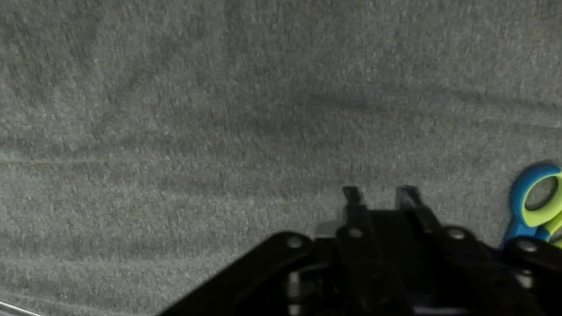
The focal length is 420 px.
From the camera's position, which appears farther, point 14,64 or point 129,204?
point 129,204

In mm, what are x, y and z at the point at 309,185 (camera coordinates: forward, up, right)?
(296, -19, 20)

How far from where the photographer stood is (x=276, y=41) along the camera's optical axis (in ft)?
0.83

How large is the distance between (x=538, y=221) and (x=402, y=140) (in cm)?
12.3

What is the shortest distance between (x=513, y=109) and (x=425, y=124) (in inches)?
2.34

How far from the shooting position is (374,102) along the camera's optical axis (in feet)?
0.89

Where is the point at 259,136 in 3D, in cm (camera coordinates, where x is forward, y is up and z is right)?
(27.8, 1.4, -1.4)

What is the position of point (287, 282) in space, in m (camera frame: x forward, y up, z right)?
(0.107, -0.032, 0.002)

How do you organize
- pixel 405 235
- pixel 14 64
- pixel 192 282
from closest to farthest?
pixel 405 235, pixel 14 64, pixel 192 282

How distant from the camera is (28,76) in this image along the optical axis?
0.26 metres

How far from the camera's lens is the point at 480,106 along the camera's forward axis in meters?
0.27

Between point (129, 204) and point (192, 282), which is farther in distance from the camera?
point (192, 282)

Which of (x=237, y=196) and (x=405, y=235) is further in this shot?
(x=237, y=196)

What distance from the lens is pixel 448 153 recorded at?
288mm

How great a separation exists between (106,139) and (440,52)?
21.6 cm

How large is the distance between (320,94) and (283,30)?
0.04 m

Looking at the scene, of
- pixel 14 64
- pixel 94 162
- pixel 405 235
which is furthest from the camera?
pixel 94 162

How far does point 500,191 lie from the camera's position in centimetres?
30.1

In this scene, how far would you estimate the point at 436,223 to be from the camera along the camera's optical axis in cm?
13.3

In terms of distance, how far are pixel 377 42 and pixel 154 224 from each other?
196mm

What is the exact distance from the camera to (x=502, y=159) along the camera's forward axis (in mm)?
290

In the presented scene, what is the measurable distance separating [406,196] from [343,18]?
134 mm

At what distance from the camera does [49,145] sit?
0.909 feet
